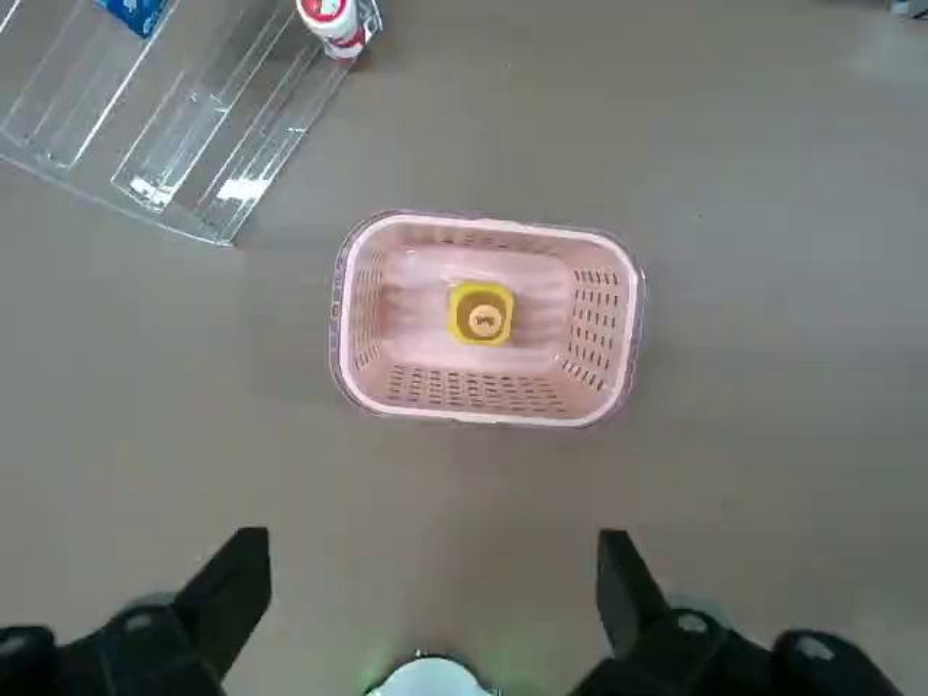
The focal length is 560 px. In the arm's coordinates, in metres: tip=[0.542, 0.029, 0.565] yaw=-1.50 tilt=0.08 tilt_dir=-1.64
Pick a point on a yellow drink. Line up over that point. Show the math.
Yellow drink: pixel (482, 313)
Going straight down, the gripper lands at: (432, 334)
Offset right in the image ≈ 0.043 m
Offset up in the image ≈ 0.040 m
Image right, in the arm's axes = (cos(yaw), sin(yaw)) = (cos(-1.50), sin(-1.50)) = (0.071, -0.997)
Image up, in the arm's axes = (-sin(yaw), cos(yaw)) = (0.997, 0.071)
Move = offset right × image right + offset up × image up = 0.043 × (0.071, -0.997) + 0.040 × (0.997, 0.071) = (0.043, -0.040) m
New position = tip + move = (0.542, 0.029) + (0.043, -0.040) = (0.585, -0.011) m
Length of the move = √(0.043² + (-0.040)²) = 0.059 m
Lined up before moving (within 0.02 m)? 0.059 ≥ 0.02, so no
